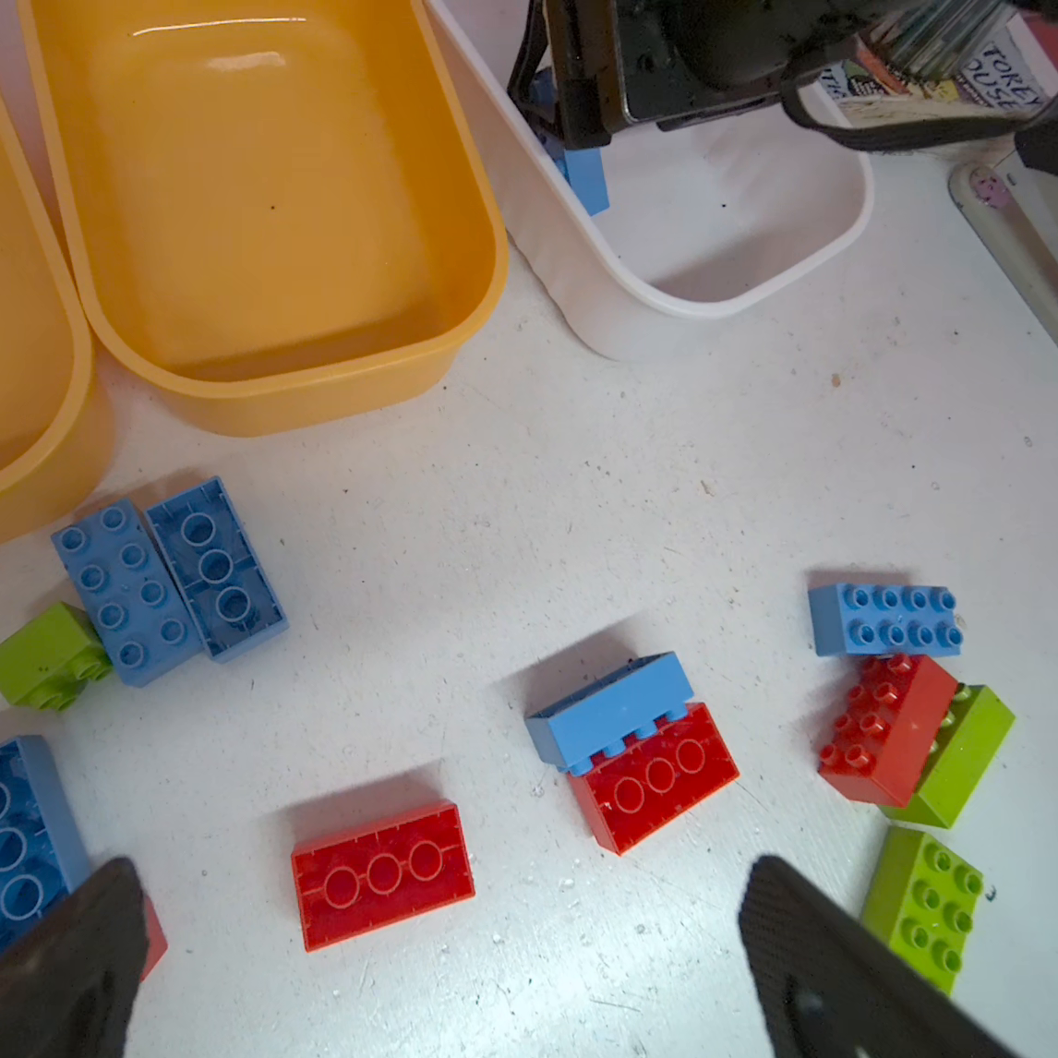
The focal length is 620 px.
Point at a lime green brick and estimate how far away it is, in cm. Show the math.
Location: (978, 721)
Edge pixels: (914, 823), (994, 693)
Span in pixels = sqrt((994 - 914)^2 + (823 - 693)^2) = 153 px
Physical span ≈ 6.8 cm
Depth = focal length * physical span / span in pixels = 620 * 6.8 / 153 = 27.6 cm
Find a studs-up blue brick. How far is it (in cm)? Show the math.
Location: (867, 617)
Edge pixels: (811, 619), (955, 619)
Span in pixels = 955 - 811 = 144 px
Physical span ≈ 6.9 cm
Depth = focal length * physical span / span in pixels = 620 * 6.9 / 144 = 29.7 cm
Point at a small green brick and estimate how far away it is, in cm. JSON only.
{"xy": [929, 886], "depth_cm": 26.5}
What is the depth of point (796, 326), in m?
0.35
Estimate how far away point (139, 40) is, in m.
0.31
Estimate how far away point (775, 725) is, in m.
0.30
